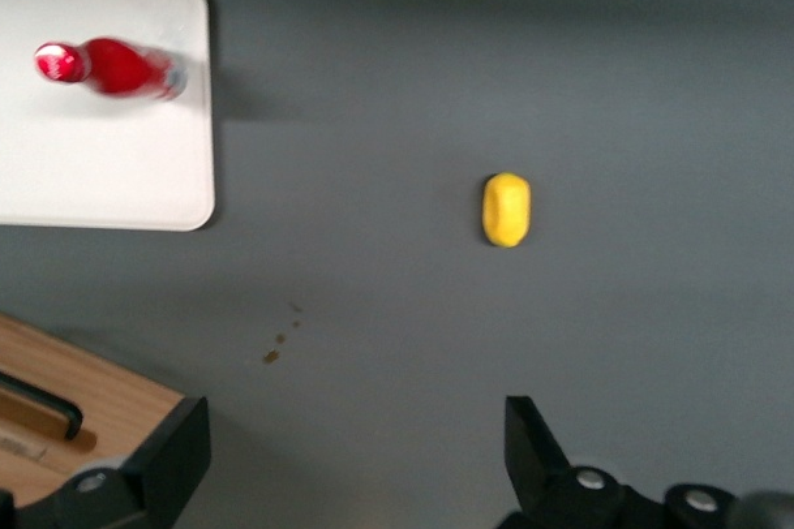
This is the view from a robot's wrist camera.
side shift to align with the bottle: Left: 0.209 m
fingers to the bottle forward along the gripper's pointing direction: 0.268 m
